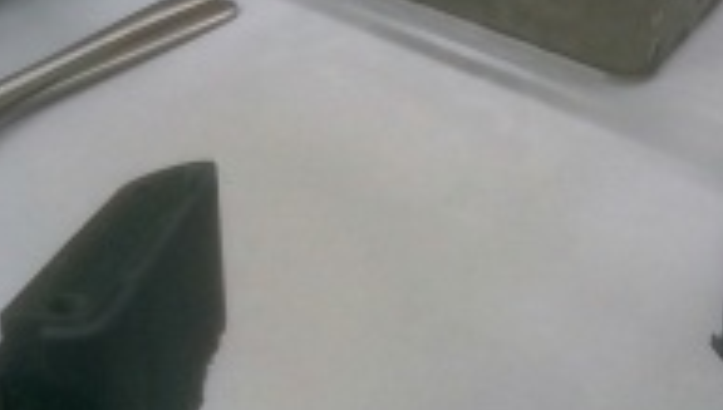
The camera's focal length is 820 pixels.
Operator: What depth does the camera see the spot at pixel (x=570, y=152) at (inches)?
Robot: Roughly 10.5 inches from the viewpoint.
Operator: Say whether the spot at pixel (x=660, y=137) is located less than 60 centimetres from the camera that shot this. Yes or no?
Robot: yes
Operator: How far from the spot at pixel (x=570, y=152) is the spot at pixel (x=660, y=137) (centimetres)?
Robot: About 3.0 centimetres apart.
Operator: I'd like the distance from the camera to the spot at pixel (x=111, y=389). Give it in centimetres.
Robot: Around 6.9 centimetres.
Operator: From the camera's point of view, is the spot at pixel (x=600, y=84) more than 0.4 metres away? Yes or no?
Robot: no
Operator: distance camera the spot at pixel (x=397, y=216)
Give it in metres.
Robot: That's 0.259 metres.
